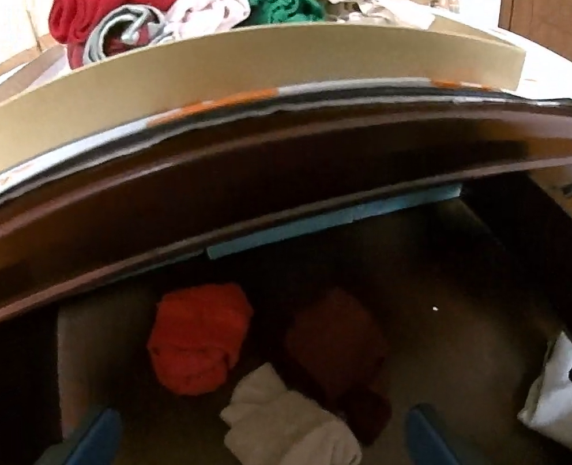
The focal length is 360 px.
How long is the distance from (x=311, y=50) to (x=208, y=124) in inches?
2.09

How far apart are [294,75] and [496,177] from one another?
0.785 ft

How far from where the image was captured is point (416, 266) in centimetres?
27.2

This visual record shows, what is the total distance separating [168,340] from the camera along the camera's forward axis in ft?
0.628

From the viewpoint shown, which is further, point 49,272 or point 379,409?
point 379,409

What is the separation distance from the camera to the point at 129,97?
12.2 centimetres

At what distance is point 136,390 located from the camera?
0.196 meters

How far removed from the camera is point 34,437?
0.134 metres

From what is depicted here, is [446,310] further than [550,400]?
Yes

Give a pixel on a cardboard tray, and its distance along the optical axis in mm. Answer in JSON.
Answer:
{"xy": [214, 82], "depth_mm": 130}

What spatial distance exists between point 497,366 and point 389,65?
0.675 ft

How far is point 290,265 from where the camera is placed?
0.897ft

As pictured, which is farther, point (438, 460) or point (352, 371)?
point (352, 371)

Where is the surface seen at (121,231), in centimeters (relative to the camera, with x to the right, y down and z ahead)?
(-6.4, -0.3, 12.8)

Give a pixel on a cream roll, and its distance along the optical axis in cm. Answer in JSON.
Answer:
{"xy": [295, 457], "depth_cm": 14.1}

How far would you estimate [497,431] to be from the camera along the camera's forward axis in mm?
171

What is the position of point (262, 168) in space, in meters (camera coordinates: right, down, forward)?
(-0.009, -0.024, 0.132)

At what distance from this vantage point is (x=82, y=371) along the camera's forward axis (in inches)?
8.04

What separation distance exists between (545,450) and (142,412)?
10.86 inches

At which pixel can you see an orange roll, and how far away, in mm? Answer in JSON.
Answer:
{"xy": [200, 338], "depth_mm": 193}
